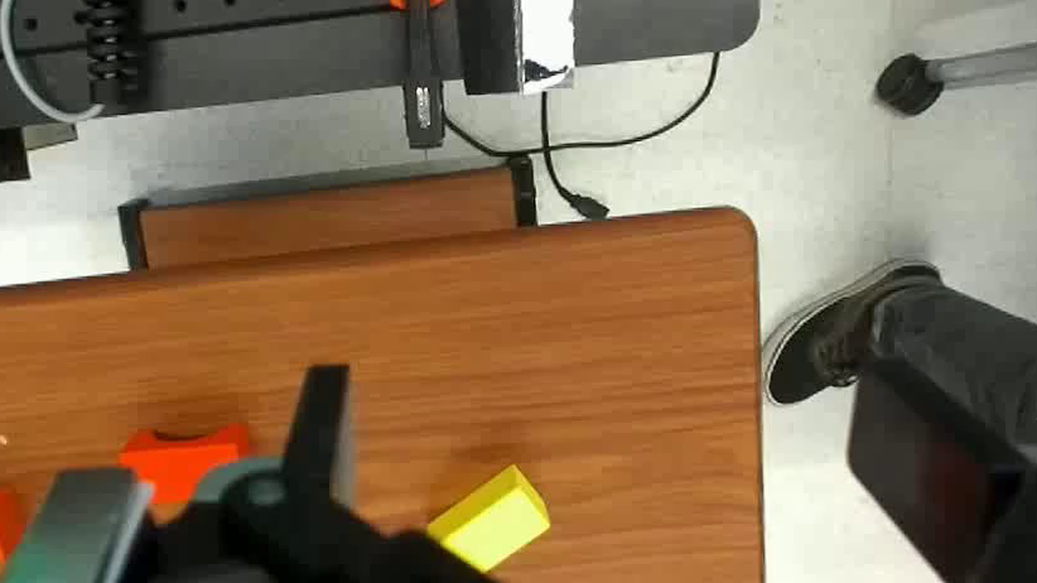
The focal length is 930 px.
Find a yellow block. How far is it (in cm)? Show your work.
Position in the image: (497, 520)
Edges: (470, 495), (512, 554)
Apparent size = √((512 - 470)² + (554 - 495)²) = 72 px
Real size ≈ 3.8 cm
Distance from the camera = focal length · real size / apparent size = 930 · 3.8 / 72 = 49.1 cm
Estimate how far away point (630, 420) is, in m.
0.50
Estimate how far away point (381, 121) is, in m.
1.19
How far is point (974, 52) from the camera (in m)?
1.19
